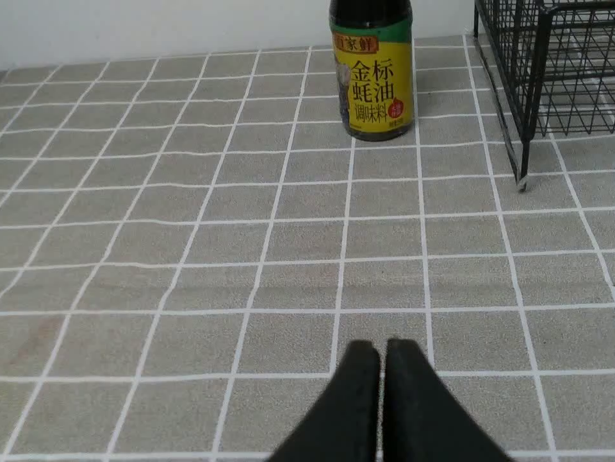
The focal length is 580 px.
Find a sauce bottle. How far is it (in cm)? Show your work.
Pixel: (373, 80)
Endpoints: (336, 71), (412, 69)
Apparent size = √((412 − 336)² + (71 − 69)²) = 76 px
Physical size ≈ 5.5 cm
Distance = focal length × physical size / apparent size = 580 × 5.5 / 76 = 42.0 cm
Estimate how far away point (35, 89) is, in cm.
52.7
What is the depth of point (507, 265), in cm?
33.3
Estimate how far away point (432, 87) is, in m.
0.49
